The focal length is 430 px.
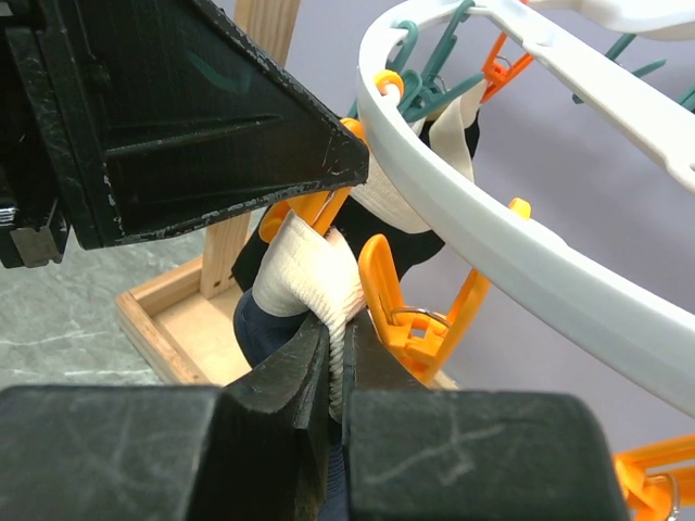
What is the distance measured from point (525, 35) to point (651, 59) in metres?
0.206

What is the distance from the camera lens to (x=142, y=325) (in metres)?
0.436

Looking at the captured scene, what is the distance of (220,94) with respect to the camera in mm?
109

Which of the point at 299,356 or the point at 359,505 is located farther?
the point at 299,356

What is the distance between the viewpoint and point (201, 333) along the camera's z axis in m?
0.503

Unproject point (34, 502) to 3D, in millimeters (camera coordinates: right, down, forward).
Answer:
(-22, 17, 29)

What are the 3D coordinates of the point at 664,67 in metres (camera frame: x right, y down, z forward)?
(0.236, -0.146, 0.323)

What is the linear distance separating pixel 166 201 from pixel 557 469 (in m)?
0.111

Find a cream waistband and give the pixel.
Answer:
(310, 272)

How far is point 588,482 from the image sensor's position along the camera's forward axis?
29 millimetres

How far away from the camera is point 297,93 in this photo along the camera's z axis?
0.392 feet

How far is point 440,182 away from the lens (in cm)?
10.0

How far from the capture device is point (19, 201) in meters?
0.086

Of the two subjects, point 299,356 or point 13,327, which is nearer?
point 299,356

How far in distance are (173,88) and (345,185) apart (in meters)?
0.062

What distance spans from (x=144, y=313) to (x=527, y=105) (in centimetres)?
43.1

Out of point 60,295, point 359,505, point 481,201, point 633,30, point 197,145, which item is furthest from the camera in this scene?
point 60,295

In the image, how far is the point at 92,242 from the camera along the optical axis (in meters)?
0.103
